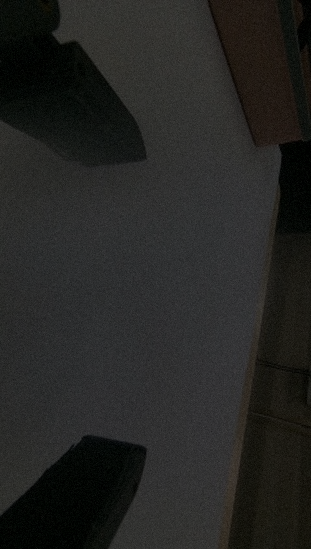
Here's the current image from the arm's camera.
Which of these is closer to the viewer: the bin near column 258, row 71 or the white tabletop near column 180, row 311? the white tabletop
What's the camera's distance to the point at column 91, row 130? 6.8 cm
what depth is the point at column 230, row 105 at 40.4 cm
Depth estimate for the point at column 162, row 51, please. 26.5 cm
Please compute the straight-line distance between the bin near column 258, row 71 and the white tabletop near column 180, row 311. 35.5 cm
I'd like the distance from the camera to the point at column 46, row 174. 16.4 cm
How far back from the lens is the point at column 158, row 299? 25.4 cm
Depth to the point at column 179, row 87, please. 28.9 cm
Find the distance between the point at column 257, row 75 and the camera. 39.3 cm
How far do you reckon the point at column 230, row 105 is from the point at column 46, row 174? 34.8 cm
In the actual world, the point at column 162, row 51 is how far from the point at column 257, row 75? 19.8 cm
